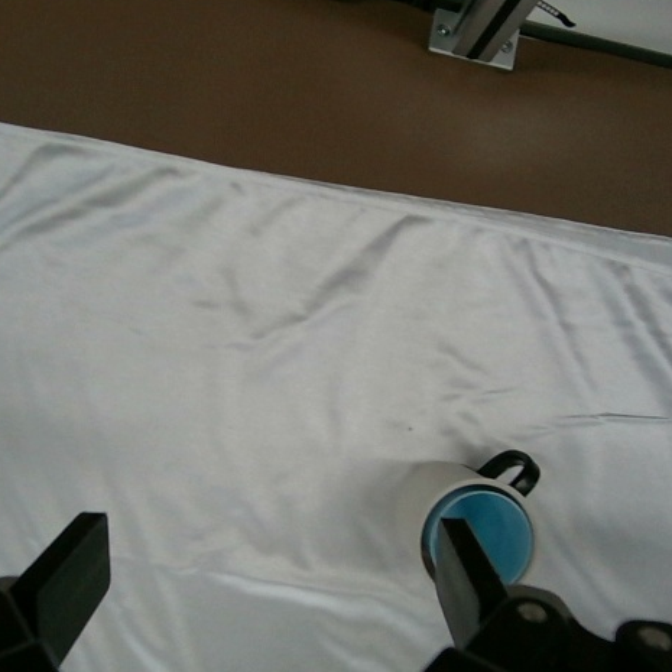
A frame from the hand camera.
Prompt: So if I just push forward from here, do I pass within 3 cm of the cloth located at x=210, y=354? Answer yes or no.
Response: No.

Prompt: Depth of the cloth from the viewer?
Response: Approx. 48.3 cm.

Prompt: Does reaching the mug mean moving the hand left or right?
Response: Right.

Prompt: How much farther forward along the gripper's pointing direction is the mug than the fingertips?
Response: Approx. 24.9 cm.

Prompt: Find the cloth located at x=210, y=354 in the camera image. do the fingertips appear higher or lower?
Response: Lower.

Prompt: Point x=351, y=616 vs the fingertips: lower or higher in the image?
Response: Lower.

